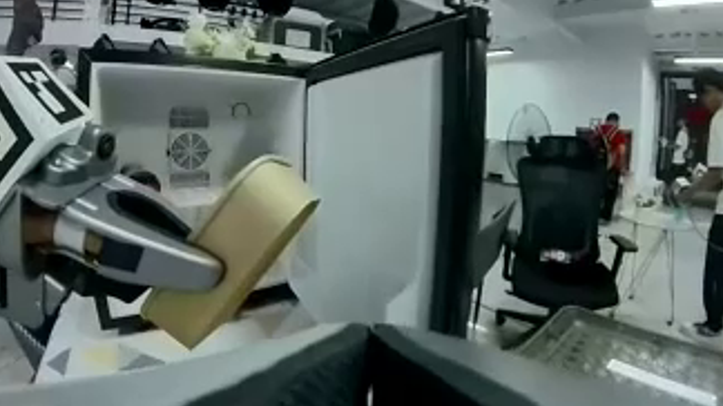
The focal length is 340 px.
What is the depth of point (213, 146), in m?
0.734
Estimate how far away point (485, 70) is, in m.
0.302
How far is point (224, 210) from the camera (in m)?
0.210
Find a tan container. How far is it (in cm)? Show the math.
Position in the image: (268, 201)
Edges: (199, 227), (262, 274)
Size in pixels = sqrt((262 - 199)^2 + (274 - 227)^2) = 79 px
Actual size: about 5.2 cm
Depth = focal length * actual size / size in pixels = 340 * 5.2 / 79 = 22.4 cm
